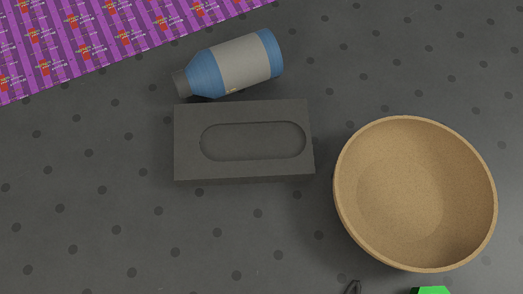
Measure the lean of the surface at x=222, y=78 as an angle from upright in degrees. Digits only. 41
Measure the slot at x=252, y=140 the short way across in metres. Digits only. 0.042
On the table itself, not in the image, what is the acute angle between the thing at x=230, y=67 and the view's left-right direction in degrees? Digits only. 24
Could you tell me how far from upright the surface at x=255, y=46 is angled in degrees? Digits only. 86
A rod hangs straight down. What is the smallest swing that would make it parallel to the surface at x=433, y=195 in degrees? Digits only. 90
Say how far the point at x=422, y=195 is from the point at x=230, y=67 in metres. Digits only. 0.238
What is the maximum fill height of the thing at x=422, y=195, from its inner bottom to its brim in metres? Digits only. 0.039
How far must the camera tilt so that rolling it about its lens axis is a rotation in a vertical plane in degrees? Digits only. 69
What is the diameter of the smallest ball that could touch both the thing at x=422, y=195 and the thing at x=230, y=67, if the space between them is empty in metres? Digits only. 0.105
